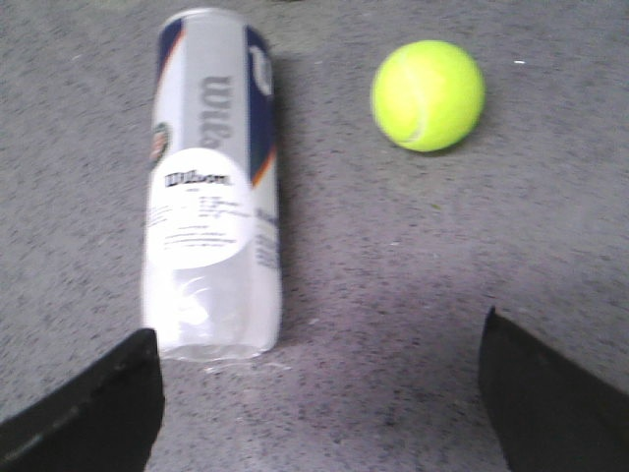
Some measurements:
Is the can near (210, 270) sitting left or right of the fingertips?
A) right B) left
B)
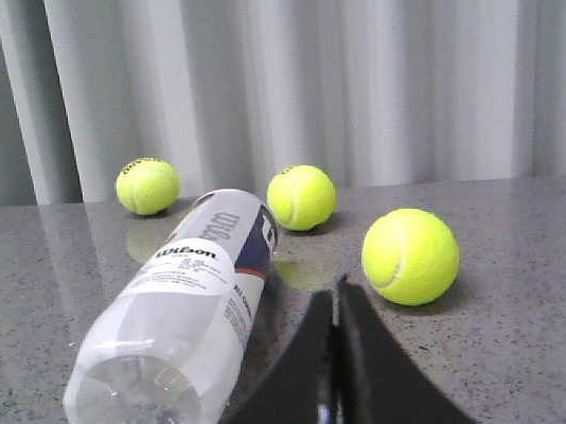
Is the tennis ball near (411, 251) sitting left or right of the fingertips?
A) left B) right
B)
